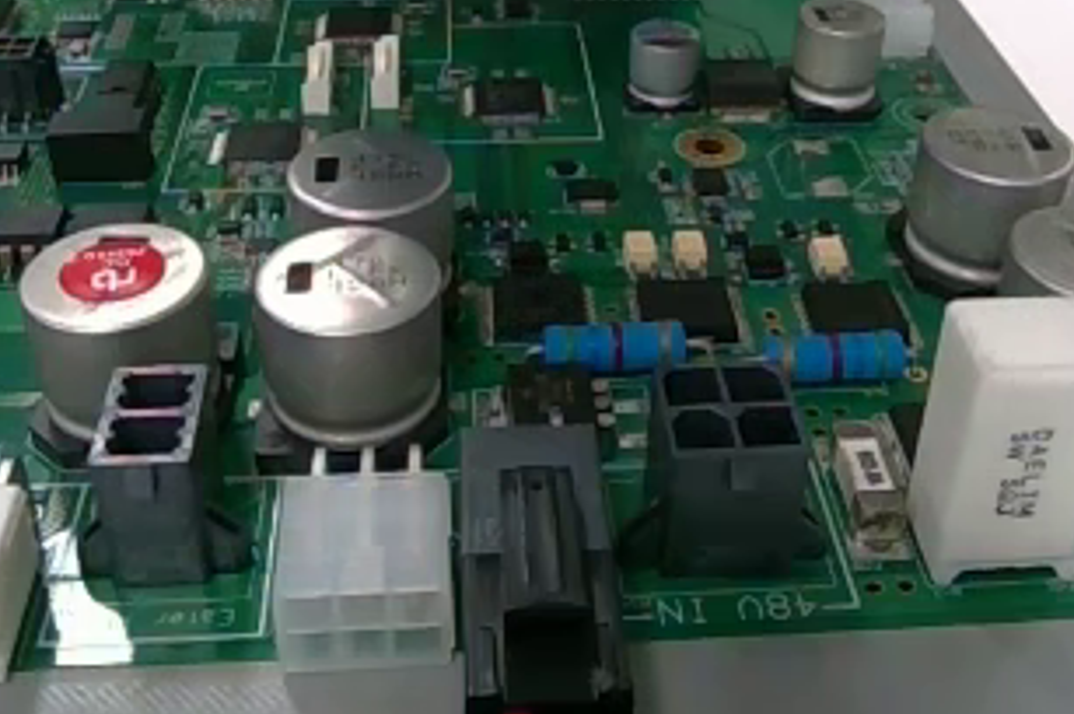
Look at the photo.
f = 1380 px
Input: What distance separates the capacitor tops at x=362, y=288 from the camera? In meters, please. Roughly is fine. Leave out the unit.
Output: 0.13
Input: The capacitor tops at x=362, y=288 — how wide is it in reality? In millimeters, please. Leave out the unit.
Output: 17
